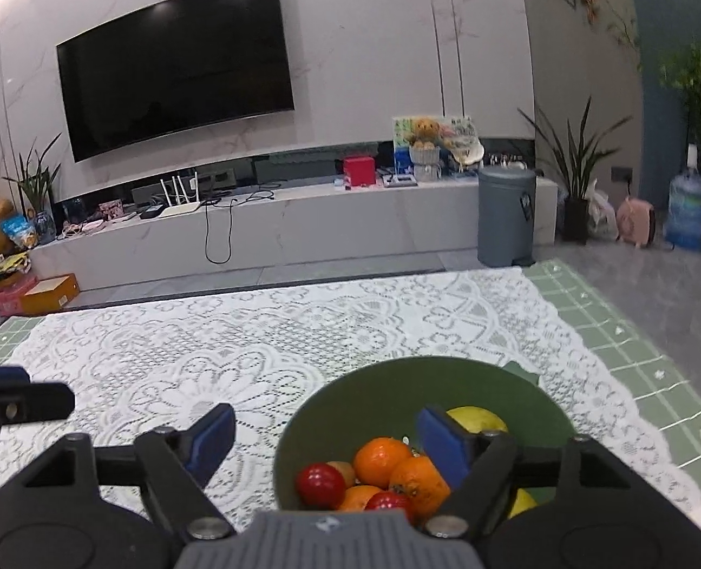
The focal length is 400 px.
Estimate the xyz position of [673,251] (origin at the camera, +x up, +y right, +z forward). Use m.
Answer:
(0.223, 1.778, 1.706)

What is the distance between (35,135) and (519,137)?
8.784 feet

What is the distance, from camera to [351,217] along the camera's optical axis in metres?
1.783

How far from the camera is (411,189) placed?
1734 mm

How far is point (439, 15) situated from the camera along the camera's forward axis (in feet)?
5.327

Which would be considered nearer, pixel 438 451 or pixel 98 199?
pixel 438 451

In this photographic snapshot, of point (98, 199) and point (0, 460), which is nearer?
point (0, 460)

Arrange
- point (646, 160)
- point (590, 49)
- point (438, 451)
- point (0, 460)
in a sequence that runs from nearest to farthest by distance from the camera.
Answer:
point (438, 451) < point (0, 460) < point (590, 49) < point (646, 160)

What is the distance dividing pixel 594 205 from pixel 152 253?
2.241m

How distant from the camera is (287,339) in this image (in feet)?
1.692

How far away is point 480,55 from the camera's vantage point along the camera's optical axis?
1709 millimetres

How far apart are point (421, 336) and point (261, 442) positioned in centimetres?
23.6

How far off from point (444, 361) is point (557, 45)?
2148 mm

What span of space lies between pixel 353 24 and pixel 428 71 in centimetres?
42.3

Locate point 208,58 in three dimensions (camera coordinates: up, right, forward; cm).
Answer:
(107.5, -64.4, 160.5)

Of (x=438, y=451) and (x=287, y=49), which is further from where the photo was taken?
(x=287, y=49)

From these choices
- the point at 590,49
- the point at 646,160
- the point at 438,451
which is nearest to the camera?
the point at 438,451

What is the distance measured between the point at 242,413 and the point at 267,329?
0.166 meters

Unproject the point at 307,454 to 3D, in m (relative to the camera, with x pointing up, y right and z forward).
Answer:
(-0.117, -0.029, 0.263)

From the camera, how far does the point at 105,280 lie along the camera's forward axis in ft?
6.147

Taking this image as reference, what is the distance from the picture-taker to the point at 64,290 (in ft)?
5.794

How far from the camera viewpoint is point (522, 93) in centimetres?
178.1

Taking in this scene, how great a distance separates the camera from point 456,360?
1.011 feet
